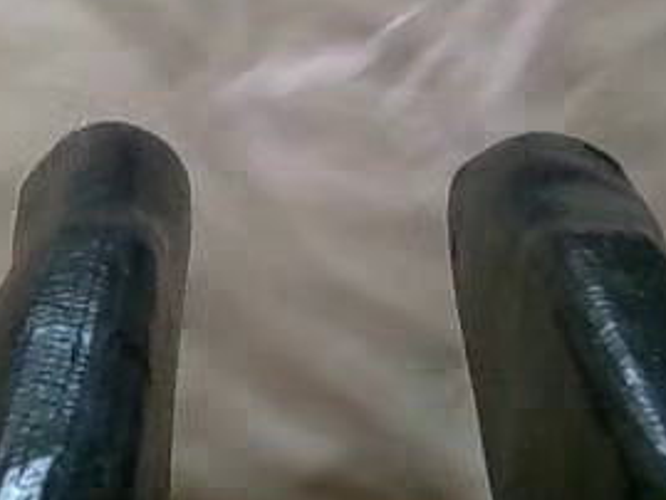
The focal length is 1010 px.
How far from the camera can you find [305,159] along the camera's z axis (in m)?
0.347

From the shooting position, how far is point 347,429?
12.34 inches

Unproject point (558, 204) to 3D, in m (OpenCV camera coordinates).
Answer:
(0.018, -0.004, 0.083)

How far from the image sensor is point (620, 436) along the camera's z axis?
64mm

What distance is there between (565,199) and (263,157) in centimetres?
26.9

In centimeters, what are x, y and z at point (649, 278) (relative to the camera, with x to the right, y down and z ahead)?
(2.2, 0.2, 7.2)

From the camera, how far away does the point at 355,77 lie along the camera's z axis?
0.359 metres

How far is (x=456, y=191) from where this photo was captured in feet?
0.347

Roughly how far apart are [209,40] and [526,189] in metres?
0.295

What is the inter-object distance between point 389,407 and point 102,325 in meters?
0.254

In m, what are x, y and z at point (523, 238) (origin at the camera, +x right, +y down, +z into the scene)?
(0.015, -0.001, 0.081)

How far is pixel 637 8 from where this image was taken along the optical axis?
240mm

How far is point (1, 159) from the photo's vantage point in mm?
348

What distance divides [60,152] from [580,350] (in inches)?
2.14

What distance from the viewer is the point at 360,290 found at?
1.074 ft

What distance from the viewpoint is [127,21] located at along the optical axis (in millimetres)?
371
